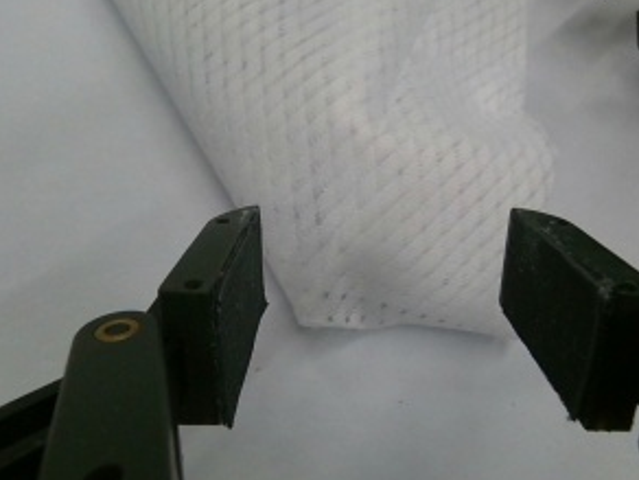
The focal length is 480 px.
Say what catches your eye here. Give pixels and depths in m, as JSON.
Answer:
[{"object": "cloth", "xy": [366, 139], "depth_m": 0.141}]

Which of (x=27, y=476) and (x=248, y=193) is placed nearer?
(x=27, y=476)

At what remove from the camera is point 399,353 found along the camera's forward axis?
0.509 ft

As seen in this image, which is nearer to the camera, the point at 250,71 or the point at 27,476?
the point at 27,476

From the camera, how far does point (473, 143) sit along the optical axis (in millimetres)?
145

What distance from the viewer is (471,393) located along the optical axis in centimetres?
15.5

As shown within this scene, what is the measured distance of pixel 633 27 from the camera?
0.28 m

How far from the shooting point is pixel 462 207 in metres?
0.14

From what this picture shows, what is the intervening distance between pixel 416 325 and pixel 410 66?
3.47 inches

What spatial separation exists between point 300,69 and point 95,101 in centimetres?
7.7

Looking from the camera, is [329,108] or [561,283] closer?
[561,283]

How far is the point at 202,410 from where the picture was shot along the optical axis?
76mm

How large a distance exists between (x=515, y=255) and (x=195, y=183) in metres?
0.11

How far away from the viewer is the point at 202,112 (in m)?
0.15

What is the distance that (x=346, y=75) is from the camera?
14.5 cm

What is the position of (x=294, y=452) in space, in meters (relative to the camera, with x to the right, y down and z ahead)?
(-0.007, 0.060, 0.135)

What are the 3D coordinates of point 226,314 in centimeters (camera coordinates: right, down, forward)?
(-1.5, 1.2, 7.8)

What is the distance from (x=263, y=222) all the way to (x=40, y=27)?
115mm
